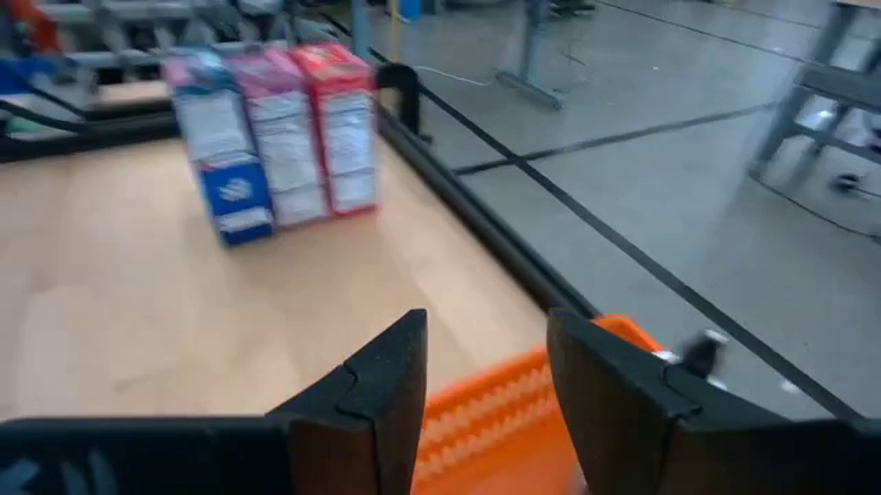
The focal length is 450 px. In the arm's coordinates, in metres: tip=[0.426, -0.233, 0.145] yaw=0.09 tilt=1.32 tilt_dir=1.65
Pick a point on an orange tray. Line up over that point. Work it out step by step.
Orange tray: at (530, 400)
Going straight down, the gripper lands: below the picture
Error right in the picture ≈ 0.037 m
Error up in the picture ≈ 0.058 m
Picture right, in the arm's axes = (cos(yaw), sin(yaw)) = (cos(0.09), sin(0.09)) = (0.996, 0.090)
Picture up, in the arm's axes = (-sin(yaw), cos(yaw)) = (-0.090, 0.996)
Move = error right × picture right + error up × picture up = 0.037 × (0.996, 0.090) + 0.058 × (-0.090, 0.996) = (0.032, 0.061) m
New position = tip + move = (0.426, -0.233) + (0.032, 0.061) = (0.458, -0.172) m
Distance to move = √(0.032² + 0.061²) = 0.069 m
Lined up to begin with (within 0.02 m)? 0.069 ≥ 0.02, so no
